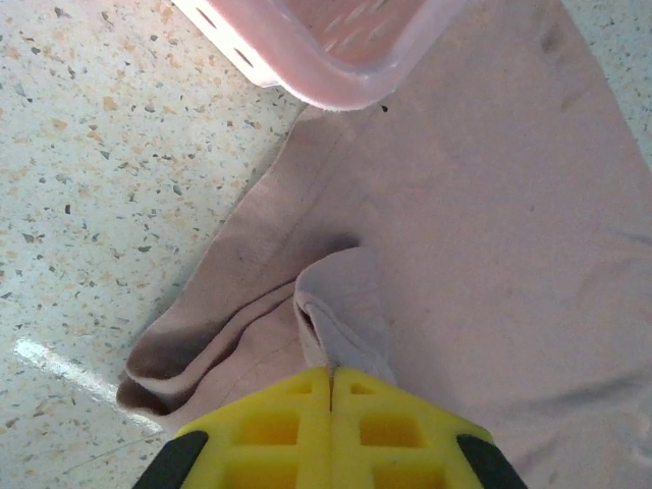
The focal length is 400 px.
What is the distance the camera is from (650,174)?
0.263 metres

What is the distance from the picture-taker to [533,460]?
0.297 metres

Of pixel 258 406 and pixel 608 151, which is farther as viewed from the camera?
pixel 608 151

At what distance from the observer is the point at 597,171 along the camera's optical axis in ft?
0.792

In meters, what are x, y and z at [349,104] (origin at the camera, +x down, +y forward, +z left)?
(-0.028, 0.079, -0.005)

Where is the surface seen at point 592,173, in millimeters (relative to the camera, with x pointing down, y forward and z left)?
(-43, 240, -163)

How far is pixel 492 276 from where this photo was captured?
229 mm

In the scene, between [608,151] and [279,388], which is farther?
[608,151]

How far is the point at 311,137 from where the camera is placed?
0.539 feet

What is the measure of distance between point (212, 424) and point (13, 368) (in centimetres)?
12.5

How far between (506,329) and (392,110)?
6.15 inches

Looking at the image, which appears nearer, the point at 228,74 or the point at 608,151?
the point at 228,74

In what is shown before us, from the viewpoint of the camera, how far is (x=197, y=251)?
15.9 cm

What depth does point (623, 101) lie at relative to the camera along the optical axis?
0.235 metres

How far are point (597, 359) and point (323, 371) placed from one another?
0.985ft

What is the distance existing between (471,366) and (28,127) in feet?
0.805

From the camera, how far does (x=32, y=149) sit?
0.129 metres
